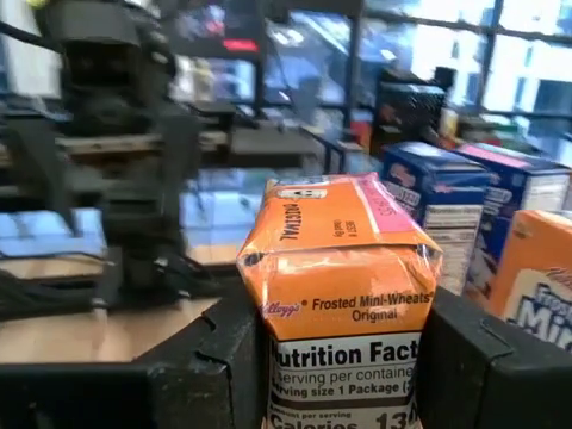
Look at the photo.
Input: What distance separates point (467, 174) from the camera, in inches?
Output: around 9 inches
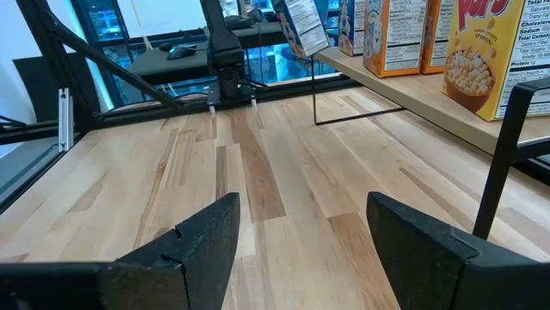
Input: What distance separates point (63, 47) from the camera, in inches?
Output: around 23 inches
